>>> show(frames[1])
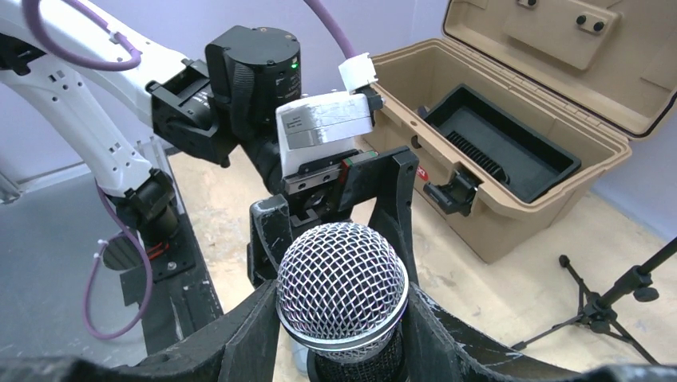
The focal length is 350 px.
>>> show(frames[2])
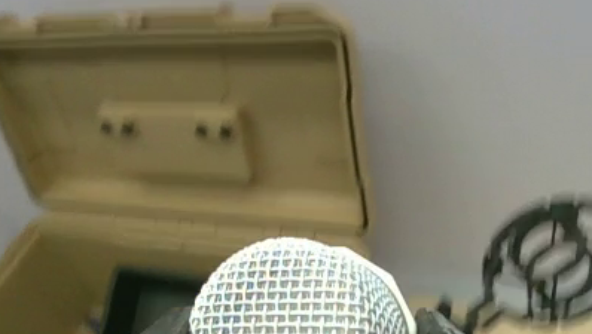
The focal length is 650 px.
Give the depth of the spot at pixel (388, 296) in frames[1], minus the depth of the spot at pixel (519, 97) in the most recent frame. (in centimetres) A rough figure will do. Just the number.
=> -50
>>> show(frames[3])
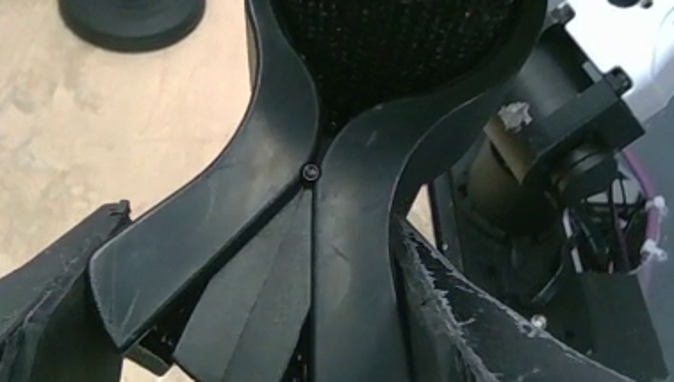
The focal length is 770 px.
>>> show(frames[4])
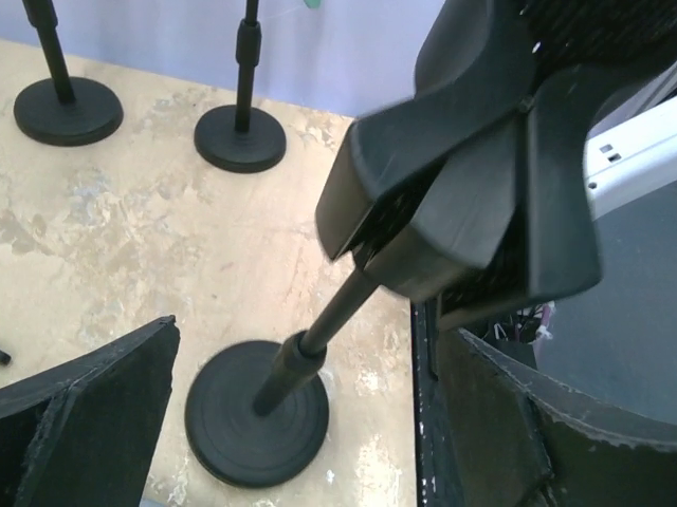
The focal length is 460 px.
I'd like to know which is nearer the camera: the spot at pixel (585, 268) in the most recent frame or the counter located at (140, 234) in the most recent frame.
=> spot at pixel (585, 268) in the most recent frame
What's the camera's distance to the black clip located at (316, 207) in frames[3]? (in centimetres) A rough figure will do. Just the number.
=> 12
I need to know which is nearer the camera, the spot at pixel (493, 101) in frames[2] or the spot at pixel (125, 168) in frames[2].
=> spot at pixel (493, 101) in frames[2]
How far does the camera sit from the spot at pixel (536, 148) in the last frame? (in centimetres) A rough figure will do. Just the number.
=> 8
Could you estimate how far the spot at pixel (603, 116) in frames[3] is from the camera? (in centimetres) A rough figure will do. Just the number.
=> 37
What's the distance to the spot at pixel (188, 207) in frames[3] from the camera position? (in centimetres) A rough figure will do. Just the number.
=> 12
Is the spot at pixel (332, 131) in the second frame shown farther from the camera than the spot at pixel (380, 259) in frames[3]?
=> yes
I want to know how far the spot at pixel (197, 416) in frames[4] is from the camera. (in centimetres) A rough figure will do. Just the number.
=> 34
